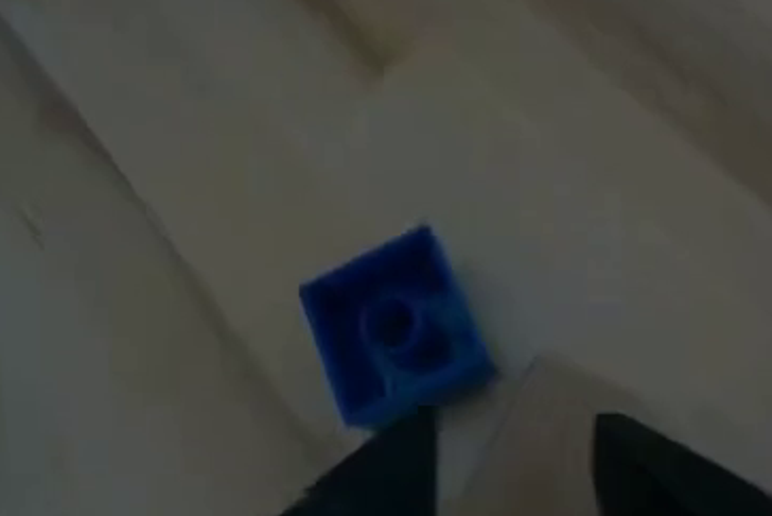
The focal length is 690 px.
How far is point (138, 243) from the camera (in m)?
0.193
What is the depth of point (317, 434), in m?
0.164
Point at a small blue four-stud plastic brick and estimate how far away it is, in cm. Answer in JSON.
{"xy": [389, 313], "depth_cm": 14.6}
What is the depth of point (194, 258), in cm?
18.7
